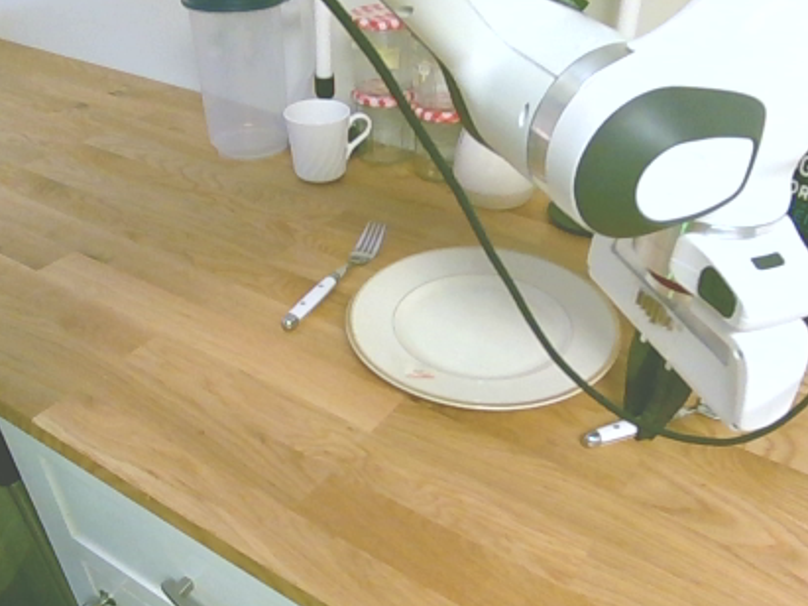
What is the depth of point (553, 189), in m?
0.412
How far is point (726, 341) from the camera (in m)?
0.481
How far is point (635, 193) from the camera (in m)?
0.383
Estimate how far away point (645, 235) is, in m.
0.408
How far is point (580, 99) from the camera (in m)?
0.385
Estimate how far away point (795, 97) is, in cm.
39.9
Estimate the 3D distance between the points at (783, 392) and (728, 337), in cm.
5.1
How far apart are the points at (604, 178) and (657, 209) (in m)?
0.036
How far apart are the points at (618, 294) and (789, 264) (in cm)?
14.5
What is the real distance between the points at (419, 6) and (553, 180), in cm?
11.5
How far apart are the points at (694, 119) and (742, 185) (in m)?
0.059
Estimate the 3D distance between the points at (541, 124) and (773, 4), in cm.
12.2
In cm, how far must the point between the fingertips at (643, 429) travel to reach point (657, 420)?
3.6
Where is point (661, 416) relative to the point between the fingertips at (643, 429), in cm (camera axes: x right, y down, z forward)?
0.1, -1.4, -3.8
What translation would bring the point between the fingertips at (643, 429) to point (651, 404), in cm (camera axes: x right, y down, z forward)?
-0.7, -2.3, -3.8
